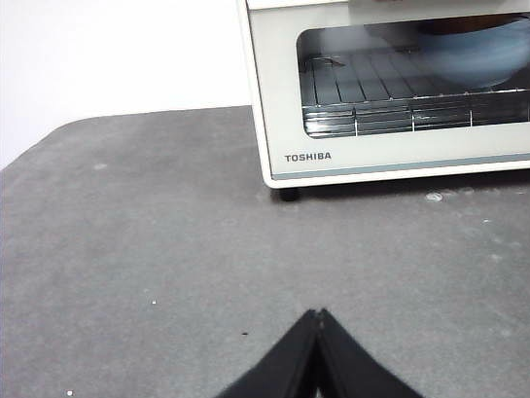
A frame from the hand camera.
For the jaws to reach the glossy blue bowl at (477, 51), they need to travel 12.9 cm right, 8.5 cm up and 27.0 cm forward.
